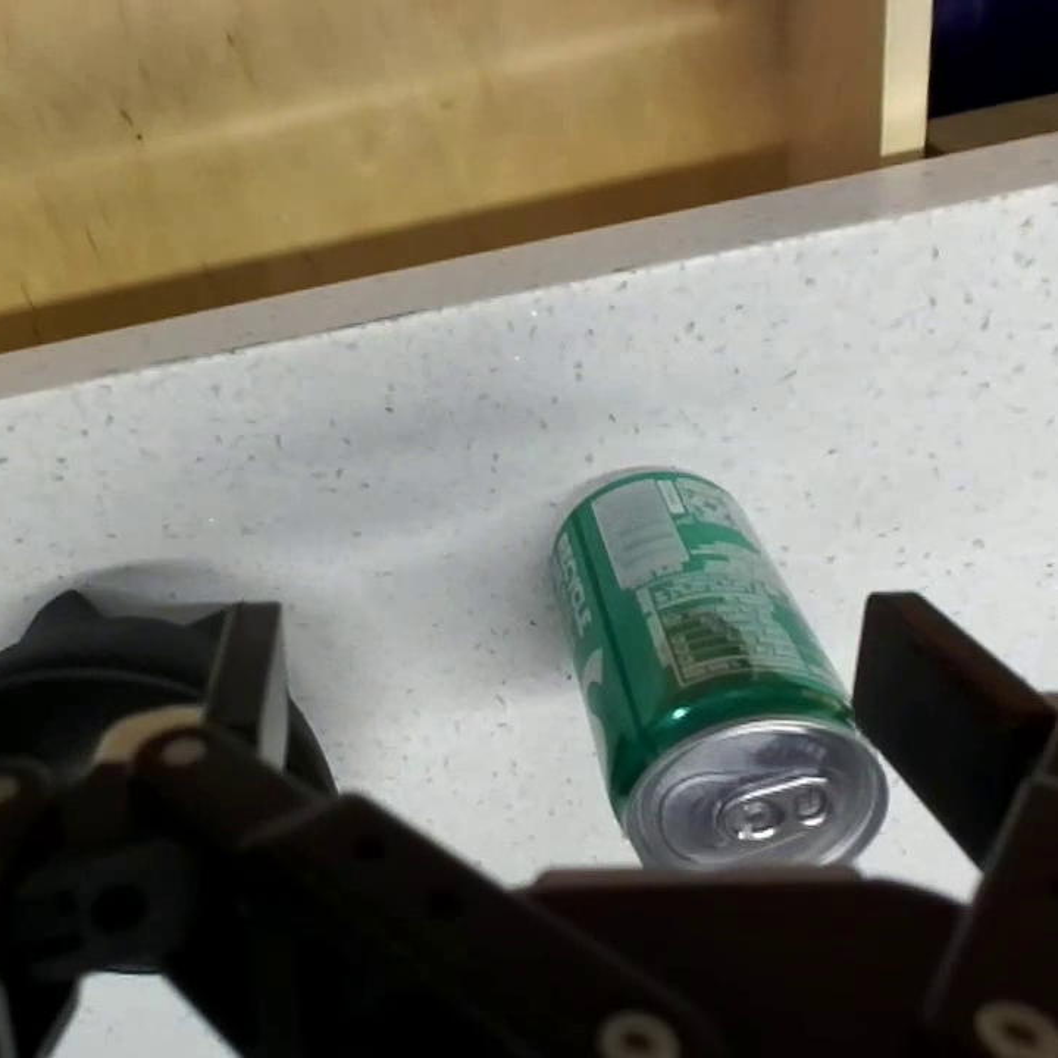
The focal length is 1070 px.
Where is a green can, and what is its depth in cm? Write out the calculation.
Pixel: (706, 625)
Edges: (595, 735), (812, 630)
Size in the image = √((812 − 595)² + (735 − 630)²) = 241 px
Physical size ≈ 5.3 cm
Depth = focal length × physical size / size in the image = 1070 × 5.3 / 241 = 23.5 cm
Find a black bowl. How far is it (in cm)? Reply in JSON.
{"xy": [46, 697], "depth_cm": 27.2}
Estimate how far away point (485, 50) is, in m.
0.384
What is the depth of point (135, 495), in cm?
30.6
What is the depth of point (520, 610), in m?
0.326
